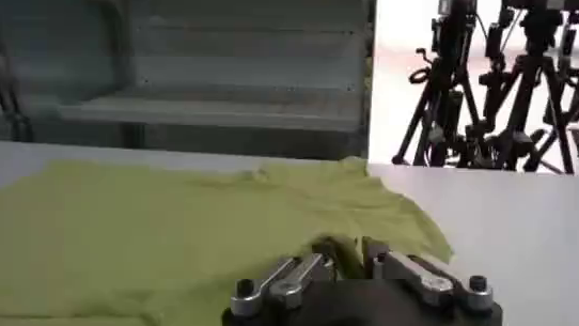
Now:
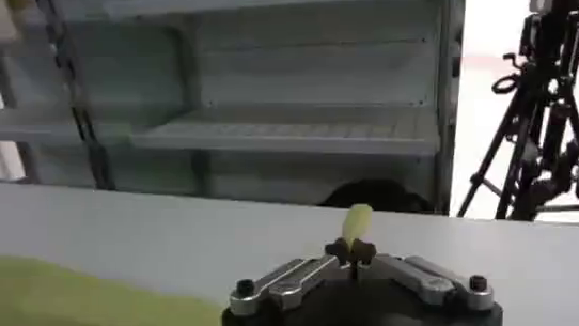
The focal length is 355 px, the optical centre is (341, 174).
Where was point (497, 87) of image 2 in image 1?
[413, 77]
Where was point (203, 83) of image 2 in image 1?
[137, 61]
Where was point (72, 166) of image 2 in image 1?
out of view
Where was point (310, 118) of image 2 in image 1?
[245, 98]
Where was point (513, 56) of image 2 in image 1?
[424, 50]
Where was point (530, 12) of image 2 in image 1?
[438, 14]
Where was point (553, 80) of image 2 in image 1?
[453, 73]
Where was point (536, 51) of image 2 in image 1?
[441, 48]
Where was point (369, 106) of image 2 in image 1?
[301, 90]
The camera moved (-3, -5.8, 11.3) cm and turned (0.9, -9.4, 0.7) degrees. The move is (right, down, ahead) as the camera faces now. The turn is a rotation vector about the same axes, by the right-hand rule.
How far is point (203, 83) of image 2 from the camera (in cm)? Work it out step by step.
Match in image 1: (137, 61)
Lens distortion: small
Corrected for the turn = (137, 61) rotated by (-0.9, 9.4, -0.7) degrees = (208, 77)
Shift in y = 77 - 83 = -6 px, too small to triangulate
Estimated depth ≈ 133.1 cm
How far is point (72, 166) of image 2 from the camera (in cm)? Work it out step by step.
Match in image 1: out of view, so can't triangulate
Estimated depth ≈ 162.5 cm
